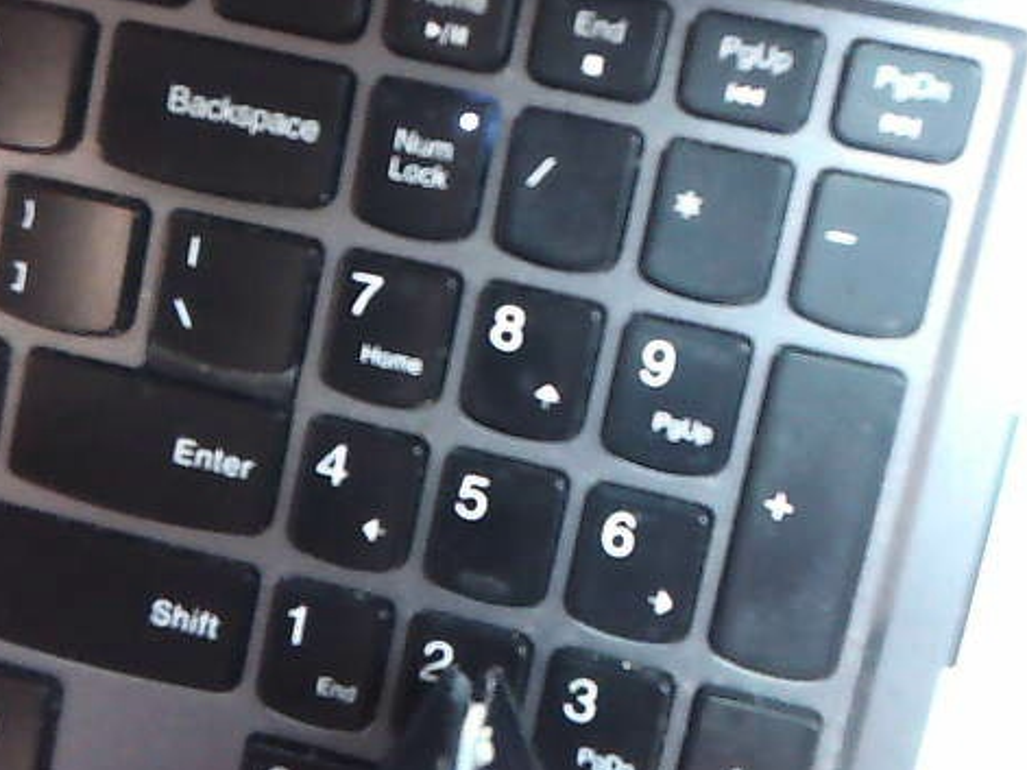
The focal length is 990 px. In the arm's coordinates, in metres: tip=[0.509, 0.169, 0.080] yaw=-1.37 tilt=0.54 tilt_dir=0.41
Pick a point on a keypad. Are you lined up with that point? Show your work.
Keypad: pixel (502, 426)
Where the gripper would land: (490, 630)
Error right in the picture ≈ 0.000 m
Error up in the picture ≈ 0.022 m
Picture right, in the arm's axes = (cos(yaw), sin(yaw)) = (cos(-1.37), sin(-1.37)) = (0.199, -0.980)
Picture up, in the arm's axes = (-sin(yaw), cos(yaw)) = (0.980, 0.199)
Move = error right × picture right + error up × picture up = 0.000 × (0.199, -0.980) + 0.022 × (0.980, 0.199) = (0.022, 0.004) m
Target = tip + move = (0.509, 0.169) + (0.022, 0.004) = (0.531, 0.173) m
Length of the move = √(0.022² + 0.004²) = 0.022 m
Lined up (within 0.02 m)? 0.022 ≥ 0.02, so no
